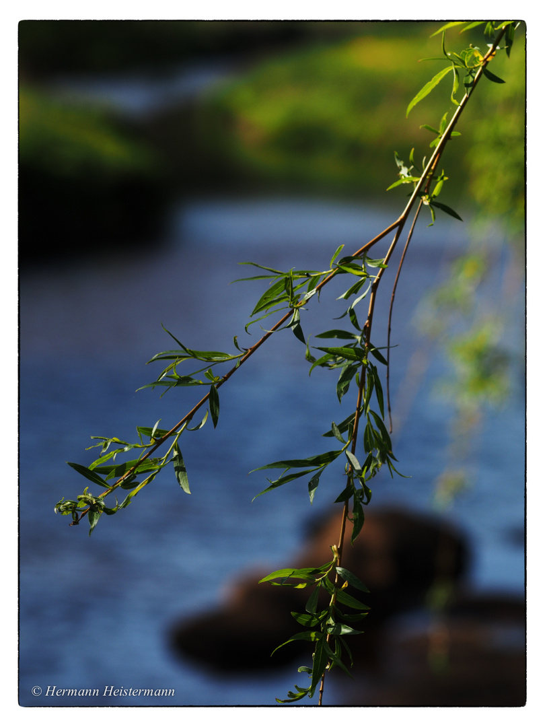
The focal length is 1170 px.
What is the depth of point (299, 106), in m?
3.763
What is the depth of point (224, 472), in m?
3.797
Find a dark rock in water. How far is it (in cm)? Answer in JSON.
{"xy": [371, 559], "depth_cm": 391.5}
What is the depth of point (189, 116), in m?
3.812
